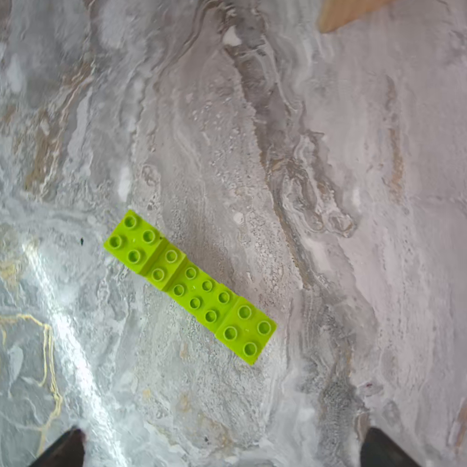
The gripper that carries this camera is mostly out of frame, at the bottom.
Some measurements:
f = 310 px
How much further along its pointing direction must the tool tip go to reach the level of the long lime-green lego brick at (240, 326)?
4.4 inches.
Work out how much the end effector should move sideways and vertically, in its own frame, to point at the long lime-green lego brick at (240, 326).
0.6 inches right, then 1.5 inches down.
